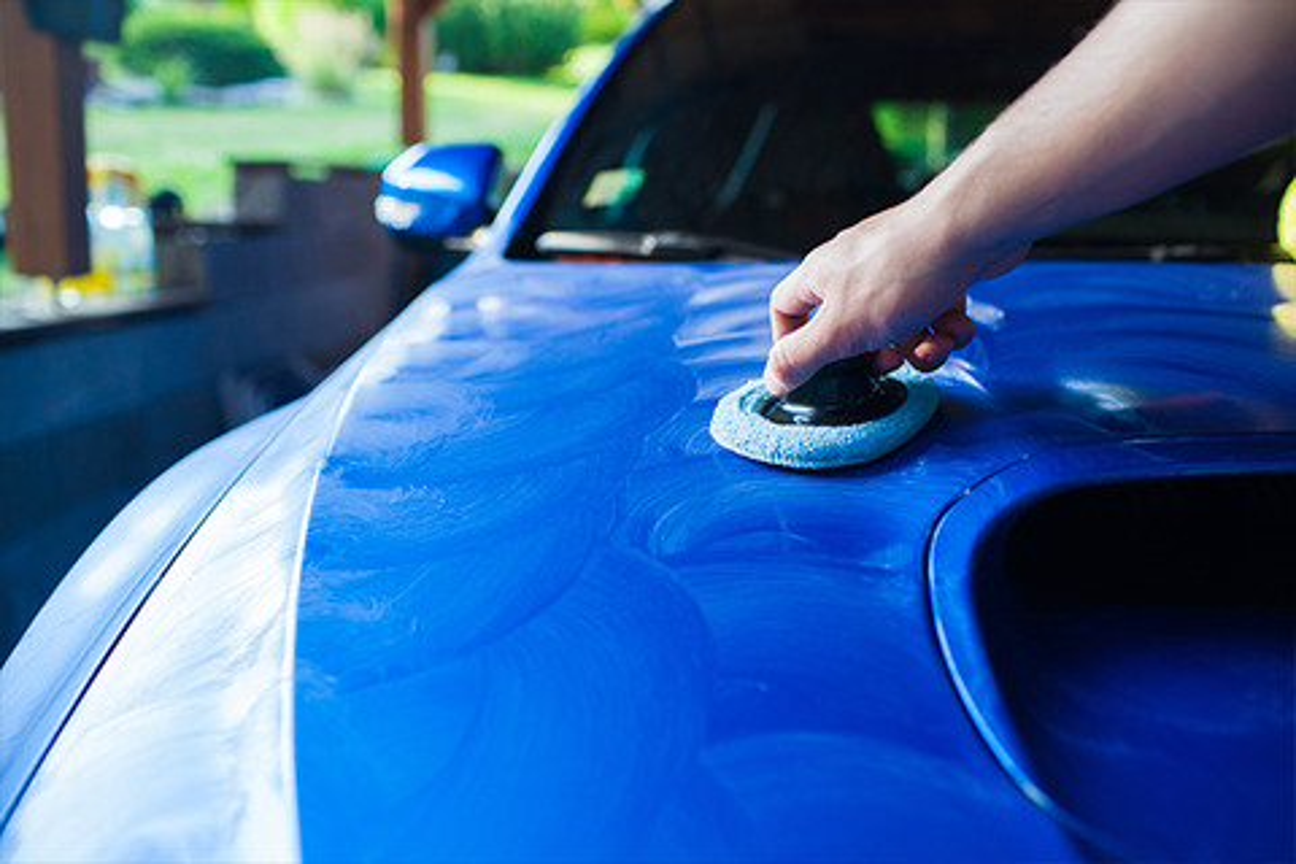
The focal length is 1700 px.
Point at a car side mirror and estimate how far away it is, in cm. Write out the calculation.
Pixel: (438, 190)
Opposite edges: (376, 217), (503, 160)
Size in the image = √((503 - 376)² + (217 - 160)²) = 139 px
Physical size ≈ 19.0 cm
Distance from the camera = focal length · physical size / size in the image = 1700 · 19.0 / 139 = 232.4 cm
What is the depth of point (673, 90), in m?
2.457
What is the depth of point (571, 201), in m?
2.216
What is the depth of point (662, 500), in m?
1.347
